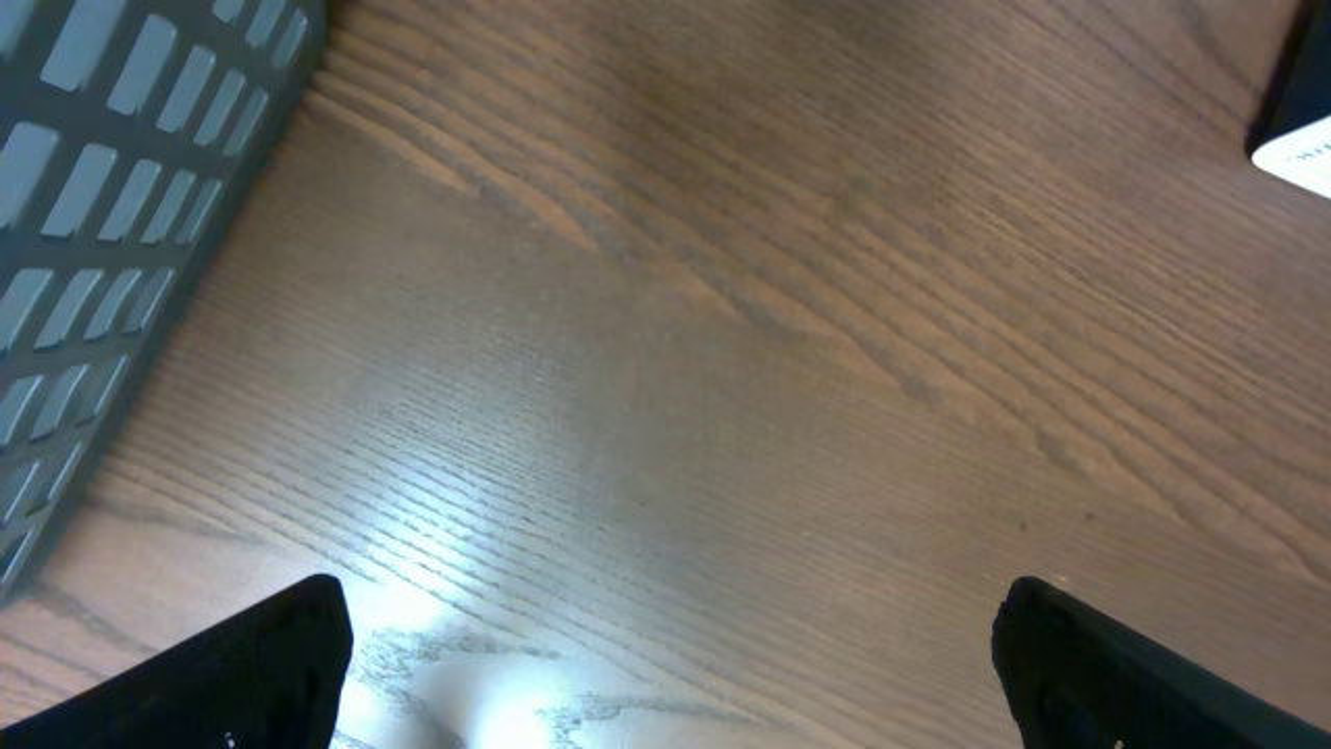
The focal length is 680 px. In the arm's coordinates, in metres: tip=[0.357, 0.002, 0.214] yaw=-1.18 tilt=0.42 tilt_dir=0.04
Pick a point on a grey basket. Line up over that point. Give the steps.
Grey basket: at (150, 84)
Spot straight below the gripper: (595, 416)
Error right in the picture ≈ -0.125 m
Error up in the picture ≈ 0.107 m
Picture right, in the arm's axes = (cos(yaw), sin(yaw)) = (cos(-1.18), sin(-1.18)) = (0.381, -0.925)
Picture up, in the arm's axes = (-sin(yaw), cos(yaw)) = (0.925, 0.381)
Move = error right × picture right + error up × picture up = -0.125 × (0.381, -0.925) + 0.107 × (0.925, 0.381) = (0.051, 0.156) m
Goal = tip + move = (0.357, 0.002) + (0.051, 0.156) = (0.408, 0.158) m
Distance to move = √(0.051² + 0.156²) = 0.164 m
Lined up already (within 0.02 m)? 0.164 ≥ 0.02, so no
